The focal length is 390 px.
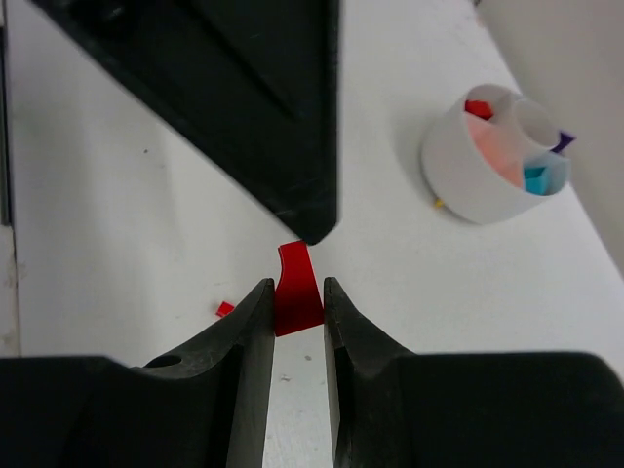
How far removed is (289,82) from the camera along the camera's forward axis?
0.314ft

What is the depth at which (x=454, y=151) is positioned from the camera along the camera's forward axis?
406 mm

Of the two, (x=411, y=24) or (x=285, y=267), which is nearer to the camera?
(x=285, y=267)

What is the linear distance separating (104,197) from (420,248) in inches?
12.60

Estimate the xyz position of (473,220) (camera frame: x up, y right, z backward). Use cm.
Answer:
(1.9, 18.6, -44.9)

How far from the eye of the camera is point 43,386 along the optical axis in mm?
32

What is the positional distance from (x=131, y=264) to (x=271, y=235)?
126mm

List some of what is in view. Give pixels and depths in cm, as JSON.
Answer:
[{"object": "red lego", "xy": [295, 273], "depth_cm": 14.4}]

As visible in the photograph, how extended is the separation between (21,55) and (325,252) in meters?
0.337

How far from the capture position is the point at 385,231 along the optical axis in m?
0.423

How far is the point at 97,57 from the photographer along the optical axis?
7.8cm

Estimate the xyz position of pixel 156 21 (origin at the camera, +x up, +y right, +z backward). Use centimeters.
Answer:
(4.9, -3.6, -8.6)

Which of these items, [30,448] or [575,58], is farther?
[575,58]

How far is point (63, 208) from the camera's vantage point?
1.028 feet

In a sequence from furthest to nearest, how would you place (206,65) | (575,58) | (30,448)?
1. (575,58)
2. (206,65)
3. (30,448)

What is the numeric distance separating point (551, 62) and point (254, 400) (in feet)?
2.422

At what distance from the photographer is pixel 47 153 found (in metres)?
0.326

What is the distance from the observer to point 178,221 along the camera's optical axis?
344 millimetres
